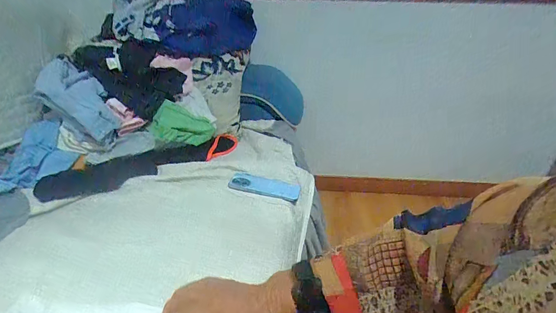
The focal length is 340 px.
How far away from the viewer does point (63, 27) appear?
0.983m

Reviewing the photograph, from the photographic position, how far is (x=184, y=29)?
112.8 cm

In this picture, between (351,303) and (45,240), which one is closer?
(351,303)

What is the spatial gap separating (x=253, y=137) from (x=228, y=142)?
0.251ft

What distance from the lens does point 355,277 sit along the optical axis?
0.364m

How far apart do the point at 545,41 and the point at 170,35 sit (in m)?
1.022

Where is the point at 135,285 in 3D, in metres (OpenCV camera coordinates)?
(-0.213, 0.193, 0.507)

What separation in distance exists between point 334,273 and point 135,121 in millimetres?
701

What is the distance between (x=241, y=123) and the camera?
1071mm

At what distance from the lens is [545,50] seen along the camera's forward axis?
20.67 inches

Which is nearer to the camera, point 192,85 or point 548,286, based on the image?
point 548,286

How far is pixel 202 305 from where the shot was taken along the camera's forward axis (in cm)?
39.4

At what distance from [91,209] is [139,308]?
0.314m

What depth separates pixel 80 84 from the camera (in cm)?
86.3

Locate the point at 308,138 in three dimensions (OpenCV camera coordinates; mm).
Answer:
(107, -63, 1186)

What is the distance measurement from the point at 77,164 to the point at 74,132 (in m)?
0.082

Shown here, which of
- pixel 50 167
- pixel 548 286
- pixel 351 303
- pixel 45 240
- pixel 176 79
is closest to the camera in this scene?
pixel 548 286

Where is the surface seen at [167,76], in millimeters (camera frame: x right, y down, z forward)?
(-343, -248, 1047)

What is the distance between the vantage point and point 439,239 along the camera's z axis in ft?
1.027

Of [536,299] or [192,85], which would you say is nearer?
[536,299]

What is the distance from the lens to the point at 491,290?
238 mm

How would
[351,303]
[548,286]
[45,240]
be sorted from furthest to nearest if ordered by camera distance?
1. [45,240]
2. [351,303]
3. [548,286]

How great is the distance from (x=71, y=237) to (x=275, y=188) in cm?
41.9
